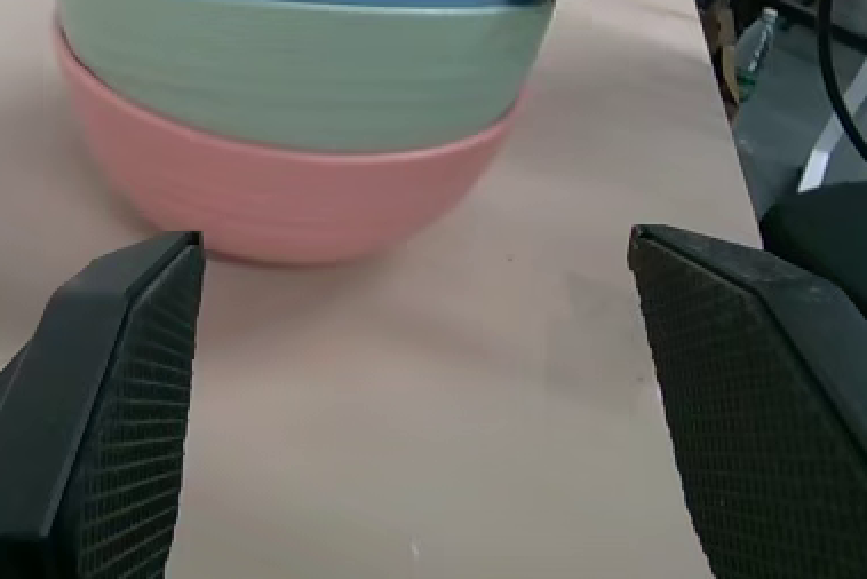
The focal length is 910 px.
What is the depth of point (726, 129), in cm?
39.6
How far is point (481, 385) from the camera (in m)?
0.232
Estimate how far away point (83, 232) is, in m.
0.250
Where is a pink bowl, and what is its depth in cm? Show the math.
Pixel: (273, 204)
Opposite edges: (86, 133), (460, 199)
Apparent span = sqrt((460 - 86)^2 + (199 - 133)^2) = 380 px
Physical span ≈ 9.9 cm
Depth = focal length * physical span / apparent span = 910 * 9.9 / 380 = 23.7 cm
